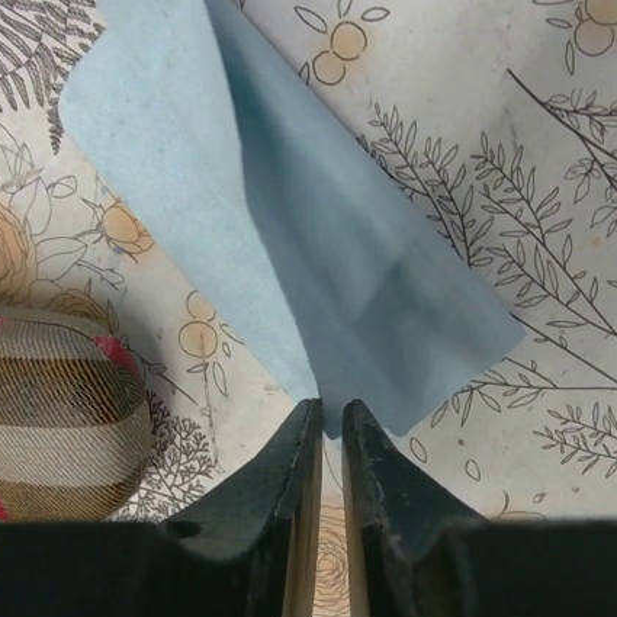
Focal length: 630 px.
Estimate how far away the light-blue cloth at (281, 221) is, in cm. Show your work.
Physical size ≈ 13.9 cm
Edges: (106, 28), (443, 400)
Size in pixels = sqrt((443 - 106)^2 + (400 - 28)^2) = 502 px
Distance from the camera = focal length * physical size / size in pixels = 630 * 13.9 / 502 = 17.4 cm
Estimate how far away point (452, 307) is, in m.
0.161
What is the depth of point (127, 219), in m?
0.185
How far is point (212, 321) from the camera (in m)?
0.184
